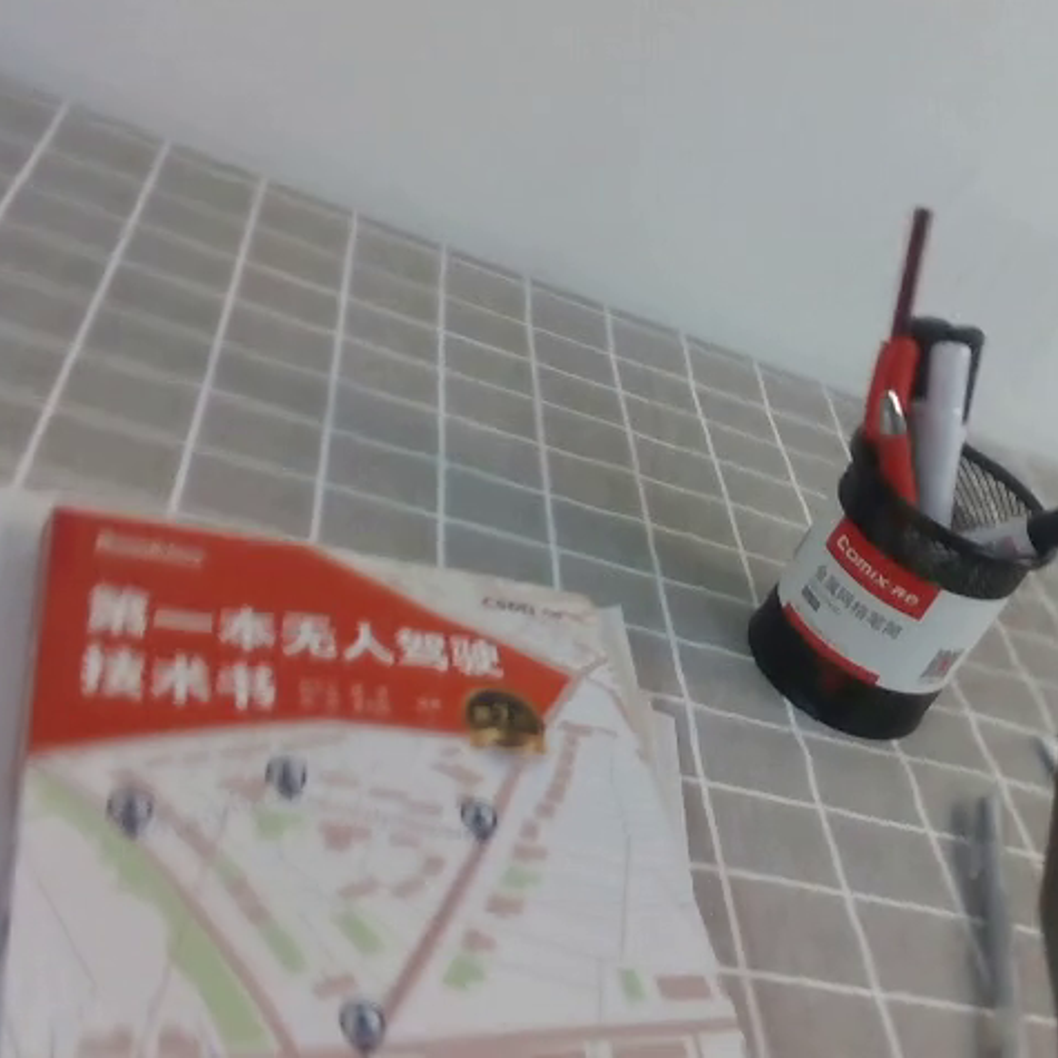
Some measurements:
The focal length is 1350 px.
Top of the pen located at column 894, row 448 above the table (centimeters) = 12.1
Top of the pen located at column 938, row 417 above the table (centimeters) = 14.5
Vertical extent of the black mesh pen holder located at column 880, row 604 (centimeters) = 10.1
